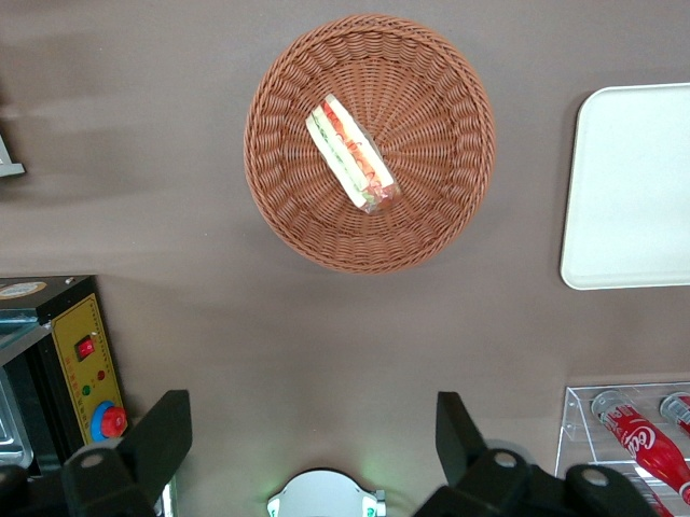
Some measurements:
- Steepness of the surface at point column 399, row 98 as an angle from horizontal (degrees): 6 degrees
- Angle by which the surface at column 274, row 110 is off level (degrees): 61 degrees
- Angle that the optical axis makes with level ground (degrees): 72 degrees
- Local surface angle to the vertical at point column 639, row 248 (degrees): 90 degrees
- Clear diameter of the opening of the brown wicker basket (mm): 274 mm
